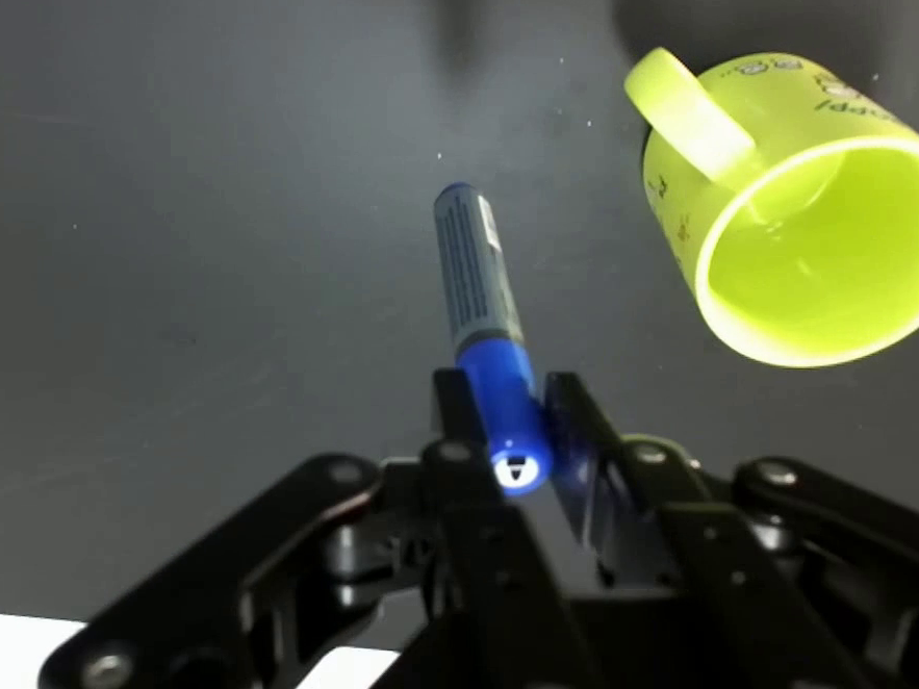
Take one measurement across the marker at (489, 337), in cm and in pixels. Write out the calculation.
Physical size ≈ 1.7 cm
Opposite edges: (454, 347), (520, 330)
Size in the image = √((520 - 454)² + (347 - 330)²) = 68 px
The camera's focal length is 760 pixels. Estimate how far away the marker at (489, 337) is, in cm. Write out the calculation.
Distance = focal length · physical size / size in the image = 760 · 1.7 / 68 = 19.0 cm
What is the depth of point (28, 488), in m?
0.495
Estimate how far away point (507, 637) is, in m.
0.078
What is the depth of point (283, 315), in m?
0.399
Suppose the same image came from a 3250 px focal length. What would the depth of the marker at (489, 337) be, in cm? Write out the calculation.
Distance = focal length · physical size / size in the image = 3250 · 1.7 / 68 = 81.2 cm
